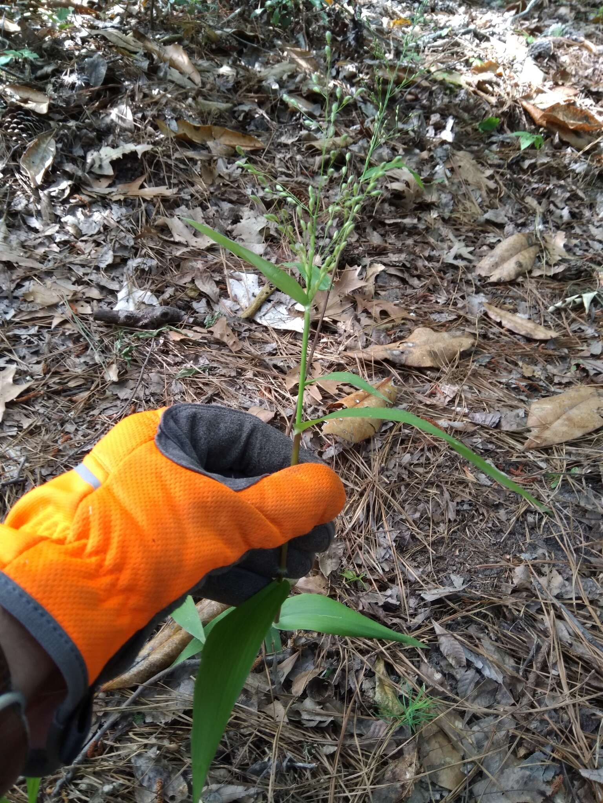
In this photo, of the dark bark piece and the green grass leaf seen at (431, 431), the one closer to the camera is the green grass leaf.
In this photo, of the curled dry leaf seen at (420, 348) and the spot at (272, 523), the one closer to the camera is the spot at (272, 523).
In this photo, of the spot at (79, 404) and the spot at (115, 227), the one closer to the camera is the spot at (79, 404).
Measured point to point, the dark bark piece seen at (140, 317) and the spot at (272, 523) are 14 inches apart.
The straight-line distance between the curled dry leaf seen at (420, 348) and the green grass leaf seen at (431, 431) is 13 inches.
The distance from the camera to the spot at (183, 356) is 23 inches.
The actual distance between the spot at (183, 356) and the spot at (79, 404) is close to 4 inches.
